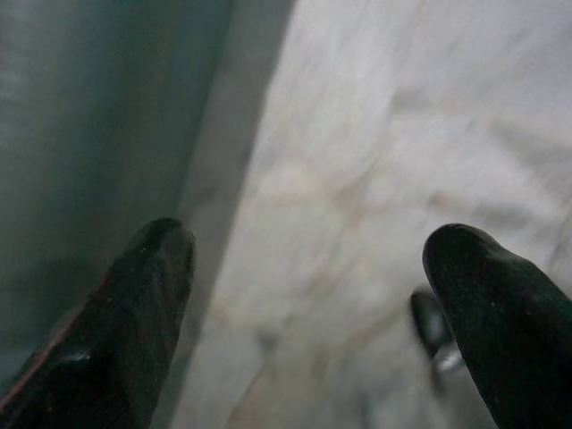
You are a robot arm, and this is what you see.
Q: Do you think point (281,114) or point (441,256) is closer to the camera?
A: point (441,256)
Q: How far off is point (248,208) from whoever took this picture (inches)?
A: 30.6 inches
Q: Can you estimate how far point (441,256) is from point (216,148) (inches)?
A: 29.8 inches
